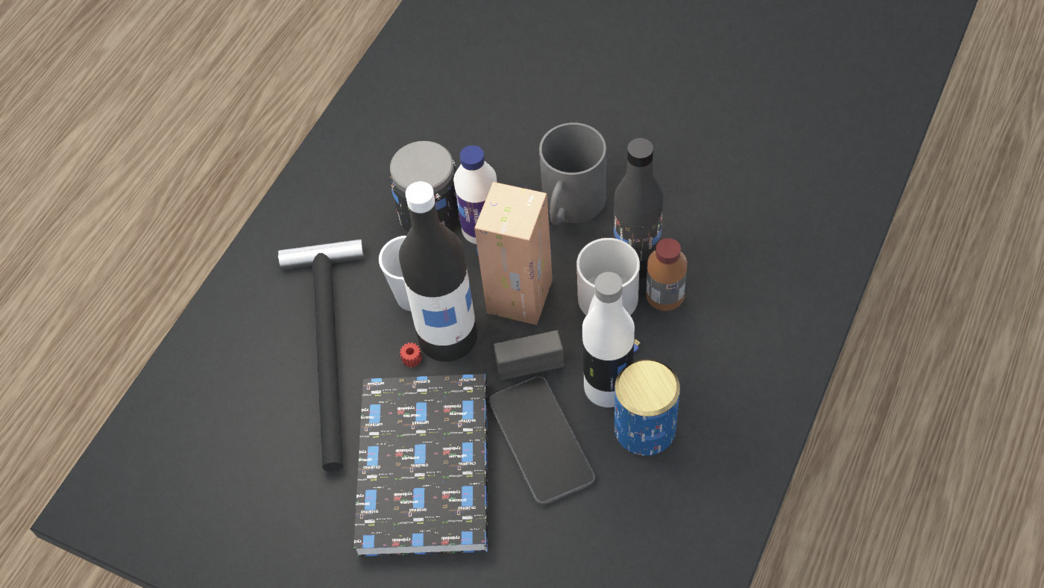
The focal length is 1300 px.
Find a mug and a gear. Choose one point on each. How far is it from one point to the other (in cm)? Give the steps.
Mug: at (572, 157), depth ≈ 176.0 cm
Gear: at (411, 354), depth ≈ 162.6 cm
Offset in the image plane ≈ 33.4 cm
Depth offset = 176.0 − 162.6 = 13.4 cm
Total distance = √(offset in the image plane² + depth offset²) = √(33.4² + 13.4²) = 36.0 cm
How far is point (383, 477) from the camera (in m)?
1.530
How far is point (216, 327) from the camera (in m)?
1.687
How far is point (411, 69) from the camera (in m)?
1.915
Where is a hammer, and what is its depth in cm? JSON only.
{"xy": [325, 335], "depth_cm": 164.1}
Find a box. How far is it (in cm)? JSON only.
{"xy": [514, 252], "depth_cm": 153.6}
